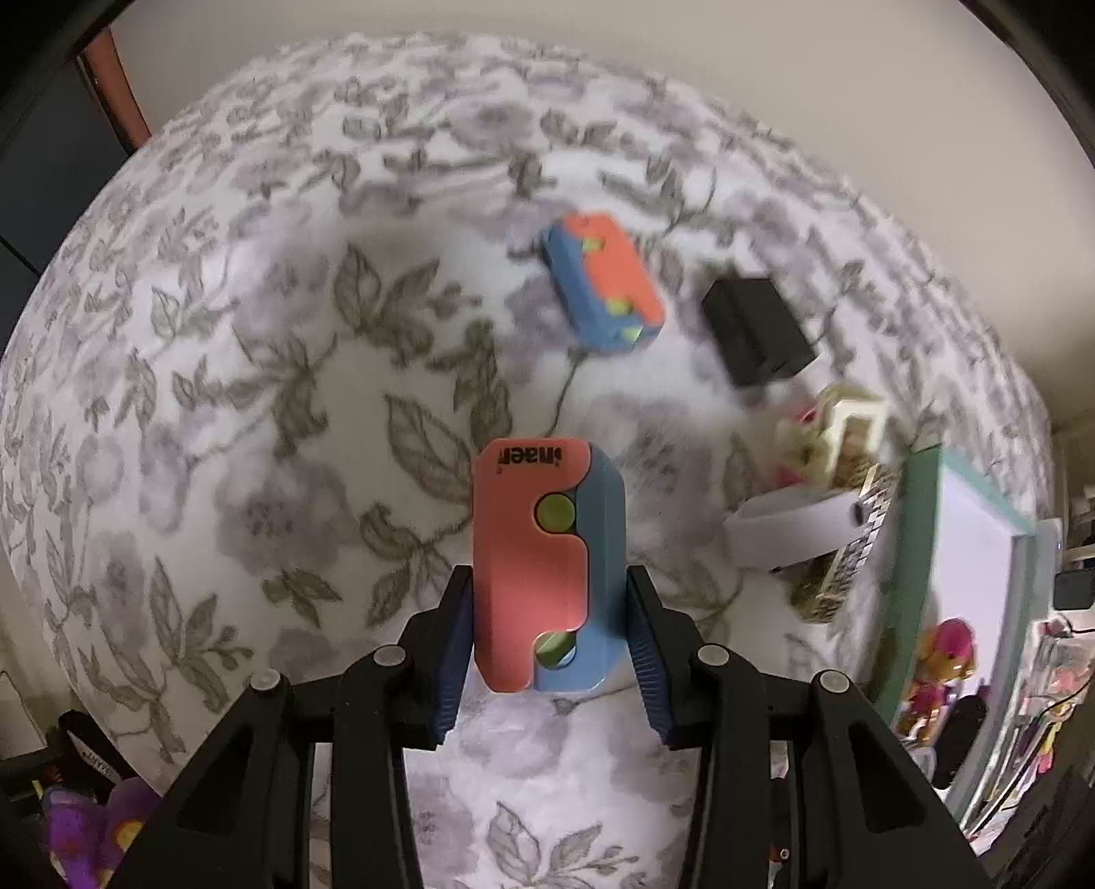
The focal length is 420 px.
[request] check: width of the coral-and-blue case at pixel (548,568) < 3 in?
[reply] Yes
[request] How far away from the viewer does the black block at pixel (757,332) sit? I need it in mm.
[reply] About 165 mm
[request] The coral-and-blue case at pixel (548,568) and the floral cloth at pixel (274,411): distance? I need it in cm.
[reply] About 14.9 cm
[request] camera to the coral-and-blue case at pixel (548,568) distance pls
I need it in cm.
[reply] About 10.4 cm
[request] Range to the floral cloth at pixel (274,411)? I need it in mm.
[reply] About 165 mm
